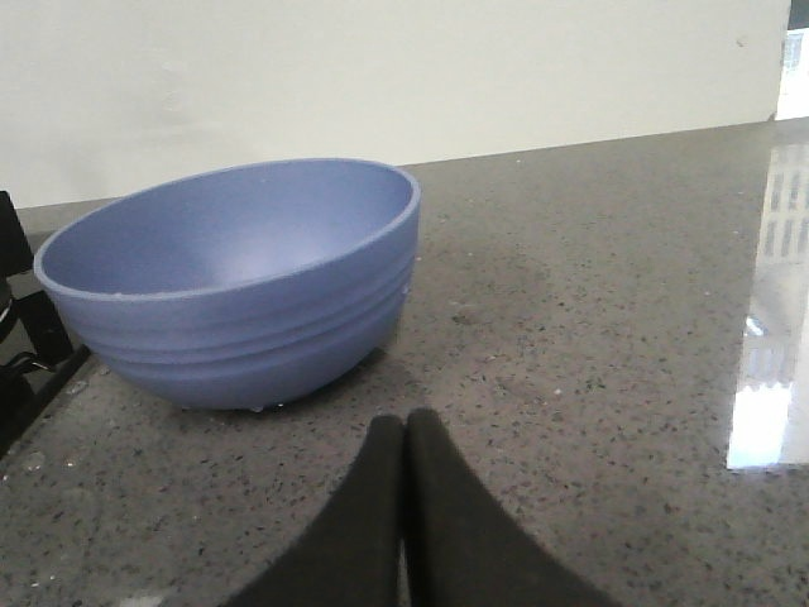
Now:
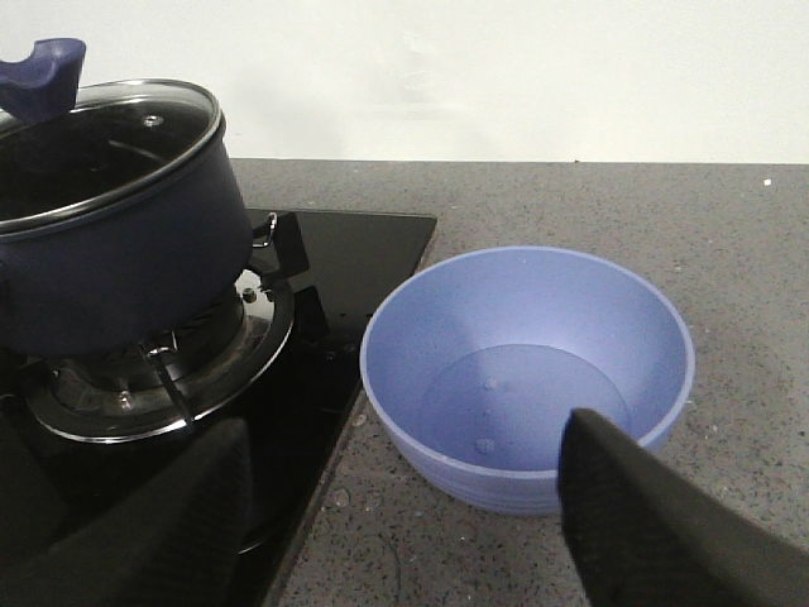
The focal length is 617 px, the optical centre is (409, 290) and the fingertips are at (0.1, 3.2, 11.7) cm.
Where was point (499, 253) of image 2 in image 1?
[237, 173]
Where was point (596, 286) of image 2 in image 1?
[343, 192]
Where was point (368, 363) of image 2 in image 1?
[53, 259]
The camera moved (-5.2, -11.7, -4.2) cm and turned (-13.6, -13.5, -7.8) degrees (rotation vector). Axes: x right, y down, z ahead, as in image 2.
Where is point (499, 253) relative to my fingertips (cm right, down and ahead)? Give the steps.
Same point in image 1: (237, 173)
Lens distortion: small
Without the rotation = (237, 173) rotated by (13.6, 13.5, 7.8) degrees = (408, 4)
Parallax in y = 4 - 253 = -249 px
Pixels from centre = 4 - 290 = -286 px
Depth = (focal length * move down - pixels from centre * move ahead) / parallax = (617 * (-11.7) - (-286) * (-4.2)) / (-249) = (-7218.9 - 1201.2) / (-249) = -8420.1 / (-249) = 33.8 cm
Right of the camera = (x - centre x) * depth / focal length = (499 - 409) * 33.8 / 617 = 4.9 cm
Down from the camera = (y - centre y) * depth / focal length = (253 - 290) * 33.8 / 617 = -2.0 cm
Offset = (right, down, depth) - fingertips = (4.9, -2.0, 33.8) - (0.1, 3.2, 11.7) = (4.8, -5.2, 22.1) cm
Between the fingers? no
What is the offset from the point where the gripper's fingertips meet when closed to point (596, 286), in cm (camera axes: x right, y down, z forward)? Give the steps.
Same point in image 1: (343, 192)
Lens distortion: small
Without the rotation = (343, 192) rotated by (13.6, 13.5, 7.8) degrees = (516, 33)
Parallax in y = 33 - 286 = -253 px
Pixels from centre = 33 - 290 = -257 px
Depth = (focal length * move down - pixels from centre * move ahead) / parallax = (617 * (-11.7) - (-257) * (-4.2)) / (-253) = (-7218.9 - 1079.4) / (-253) = -8298.3 / (-253) = 32.8 cm
Right of the camera = (x - centre x) * depth / focal length = (596 - 409) * 32.8 / 617 = 9.9 cm
Down from the camera = (y - centre y) * depth / focal length = (286 - 290) * 32.8 / 617 = -0.2 cm
Offset = (right, down, depth) - fingertips = (9.9, -0.2, 32.8) - (0.1, 3.2, 11.7) = (9.8, -3.4, 21.1) cm
Between the fingers? no
